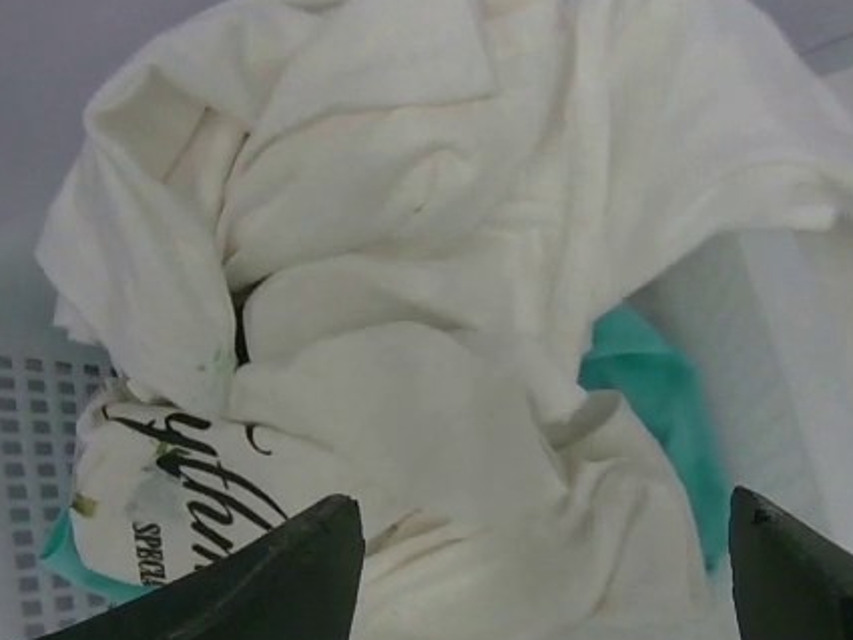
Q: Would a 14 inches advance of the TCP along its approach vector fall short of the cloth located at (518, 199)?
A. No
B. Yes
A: A
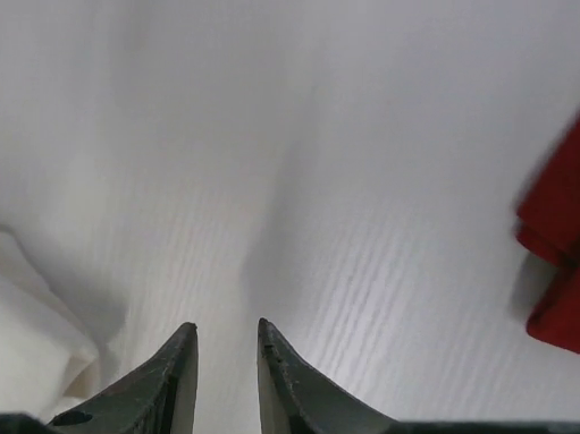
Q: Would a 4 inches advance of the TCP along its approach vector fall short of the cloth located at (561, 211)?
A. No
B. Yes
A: A
